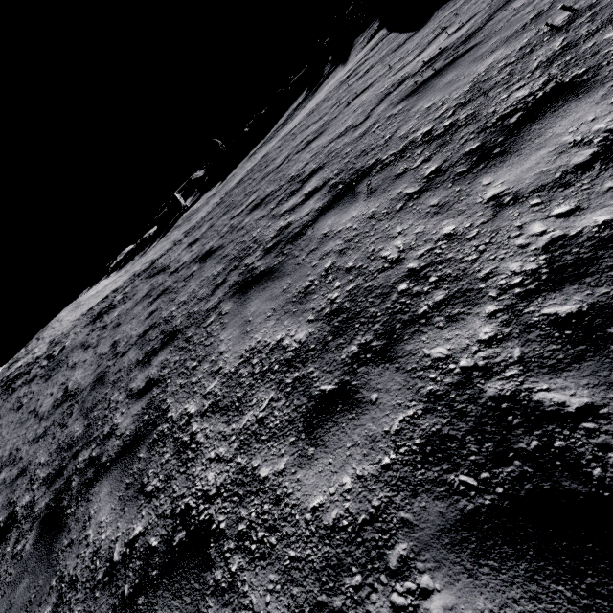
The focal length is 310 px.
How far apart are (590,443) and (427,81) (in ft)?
18.0

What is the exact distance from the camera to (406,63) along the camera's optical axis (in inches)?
262

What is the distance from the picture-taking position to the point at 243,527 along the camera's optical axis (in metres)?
1.82

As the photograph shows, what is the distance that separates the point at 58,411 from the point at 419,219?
10.4m

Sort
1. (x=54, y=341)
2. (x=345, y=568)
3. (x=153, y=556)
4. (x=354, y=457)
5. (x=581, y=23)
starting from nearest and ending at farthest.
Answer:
(x=345, y=568) → (x=354, y=457) → (x=153, y=556) → (x=581, y=23) → (x=54, y=341)

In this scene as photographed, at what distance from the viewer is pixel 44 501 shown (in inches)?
190

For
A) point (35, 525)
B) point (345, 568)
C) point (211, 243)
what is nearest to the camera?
point (345, 568)

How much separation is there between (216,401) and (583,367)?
2.74 meters

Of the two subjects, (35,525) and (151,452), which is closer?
(151,452)

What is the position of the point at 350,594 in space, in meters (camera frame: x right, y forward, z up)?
(0.18, 1.24, -1.17)

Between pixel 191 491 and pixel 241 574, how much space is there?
3.06 ft

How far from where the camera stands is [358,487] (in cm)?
149

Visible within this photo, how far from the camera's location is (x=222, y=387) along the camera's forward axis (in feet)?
10.1

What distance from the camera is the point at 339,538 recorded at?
1.41 m

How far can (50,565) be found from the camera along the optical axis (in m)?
3.31

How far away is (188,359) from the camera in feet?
14.1

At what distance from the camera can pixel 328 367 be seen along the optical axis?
7.16 ft

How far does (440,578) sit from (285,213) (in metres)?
5.25

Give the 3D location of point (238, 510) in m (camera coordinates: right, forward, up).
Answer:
(-0.43, 1.93, -1.29)

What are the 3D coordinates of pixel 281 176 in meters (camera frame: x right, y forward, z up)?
(-0.67, 8.12, 3.44)

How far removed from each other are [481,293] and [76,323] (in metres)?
25.2

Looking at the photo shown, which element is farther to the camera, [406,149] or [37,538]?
[37,538]
